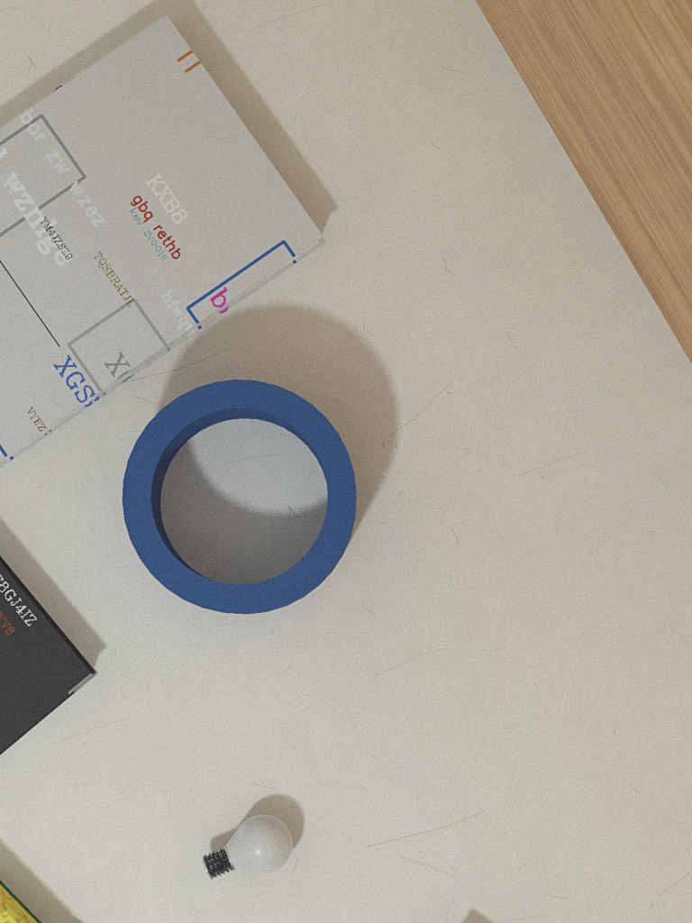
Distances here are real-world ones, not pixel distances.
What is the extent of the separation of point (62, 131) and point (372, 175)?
0.464ft

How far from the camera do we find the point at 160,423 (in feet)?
3.142

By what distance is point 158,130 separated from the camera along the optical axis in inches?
39.23

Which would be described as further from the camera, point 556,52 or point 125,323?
point 125,323

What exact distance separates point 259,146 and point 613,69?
0.203m

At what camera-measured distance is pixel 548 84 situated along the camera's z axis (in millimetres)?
971

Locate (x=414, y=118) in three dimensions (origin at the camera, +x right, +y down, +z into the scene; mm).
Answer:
(31, -157, 1016)

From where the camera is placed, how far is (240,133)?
996 mm

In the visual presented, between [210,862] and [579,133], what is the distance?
356 mm

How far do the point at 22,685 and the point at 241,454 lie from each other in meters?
0.141

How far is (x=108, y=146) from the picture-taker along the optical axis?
0.996m

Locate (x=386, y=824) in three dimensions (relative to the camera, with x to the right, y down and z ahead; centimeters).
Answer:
(1.8, 16.2, 99.2)

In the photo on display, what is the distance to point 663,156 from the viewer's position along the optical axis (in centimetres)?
84.9

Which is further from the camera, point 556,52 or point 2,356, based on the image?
point 2,356

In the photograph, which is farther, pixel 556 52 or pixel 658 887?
pixel 658 887

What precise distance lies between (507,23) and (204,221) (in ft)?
0.526

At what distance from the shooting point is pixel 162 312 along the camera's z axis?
0.990 m

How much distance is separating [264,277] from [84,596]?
0.540 feet

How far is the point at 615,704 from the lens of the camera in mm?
996

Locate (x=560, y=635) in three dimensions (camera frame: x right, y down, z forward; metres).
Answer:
(0.096, 0.078, 0.998)

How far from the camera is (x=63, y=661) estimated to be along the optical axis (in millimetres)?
978
